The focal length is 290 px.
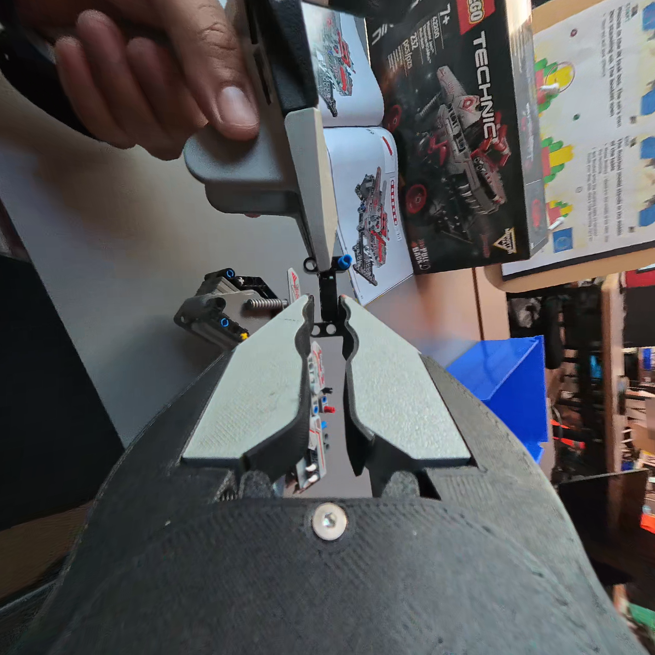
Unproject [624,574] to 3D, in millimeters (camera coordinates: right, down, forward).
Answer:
(753, 627, 727)

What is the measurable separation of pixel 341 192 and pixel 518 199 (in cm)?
18.4

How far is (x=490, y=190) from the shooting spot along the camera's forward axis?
1.007 feet

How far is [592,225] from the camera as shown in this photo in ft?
1.290

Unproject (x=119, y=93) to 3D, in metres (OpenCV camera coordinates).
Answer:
(-0.091, -0.102, 0.123)

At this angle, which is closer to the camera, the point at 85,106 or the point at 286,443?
the point at 286,443

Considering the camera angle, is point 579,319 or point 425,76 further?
point 579,319

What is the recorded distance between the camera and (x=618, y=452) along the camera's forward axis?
1644 mm

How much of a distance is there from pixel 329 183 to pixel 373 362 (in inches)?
3.34

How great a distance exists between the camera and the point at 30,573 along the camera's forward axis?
17.55 inches

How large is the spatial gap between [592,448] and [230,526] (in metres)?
2.346

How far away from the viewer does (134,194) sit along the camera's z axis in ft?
0.610

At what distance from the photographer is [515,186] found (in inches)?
11.49

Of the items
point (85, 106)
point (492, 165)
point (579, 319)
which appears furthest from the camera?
point (579, 319)

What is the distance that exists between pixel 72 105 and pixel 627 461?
569.9 cm

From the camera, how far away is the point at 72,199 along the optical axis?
165 mm

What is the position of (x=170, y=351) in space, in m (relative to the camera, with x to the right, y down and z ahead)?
(-0.111, 0.017, 0.201)

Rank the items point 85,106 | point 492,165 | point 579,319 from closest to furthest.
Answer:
1. point 85,106
2. point 492,165
3. point 579,319

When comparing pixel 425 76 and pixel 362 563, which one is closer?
pixel 362 563

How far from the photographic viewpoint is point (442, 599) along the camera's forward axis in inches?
1.65

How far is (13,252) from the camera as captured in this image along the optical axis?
6.86 inches

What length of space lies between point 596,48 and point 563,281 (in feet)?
0.910

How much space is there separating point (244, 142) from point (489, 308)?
0.625 meters
